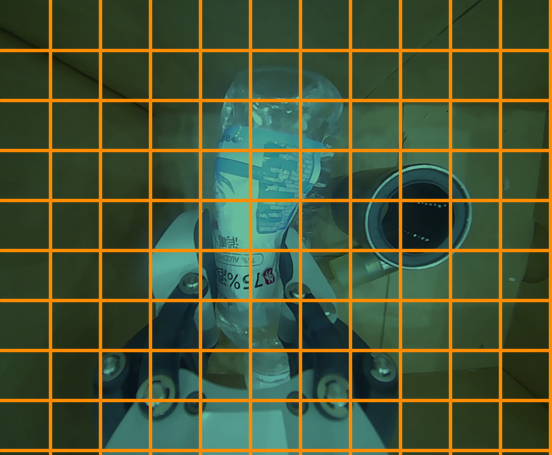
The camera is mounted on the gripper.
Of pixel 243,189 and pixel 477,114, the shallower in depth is pixel 243,189.
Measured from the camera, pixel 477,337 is 8 inches away.
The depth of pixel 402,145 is 7 inches.
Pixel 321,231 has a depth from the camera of 8 inches.
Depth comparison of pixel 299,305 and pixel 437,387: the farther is pixel 437,387.
